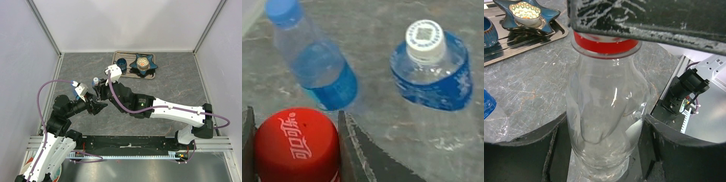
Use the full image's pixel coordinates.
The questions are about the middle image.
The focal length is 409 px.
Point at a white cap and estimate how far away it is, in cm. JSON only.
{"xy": [426, 36], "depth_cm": 32.8}
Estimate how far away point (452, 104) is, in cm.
37.3
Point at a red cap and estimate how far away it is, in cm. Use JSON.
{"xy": [297, 146], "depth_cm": 11.8}
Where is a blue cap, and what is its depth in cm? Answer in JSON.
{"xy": [282, 8], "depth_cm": 38.1}
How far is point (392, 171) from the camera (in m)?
0.091
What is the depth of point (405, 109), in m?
0.525
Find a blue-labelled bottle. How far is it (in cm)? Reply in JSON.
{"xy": [431, 75], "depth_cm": 34.5}
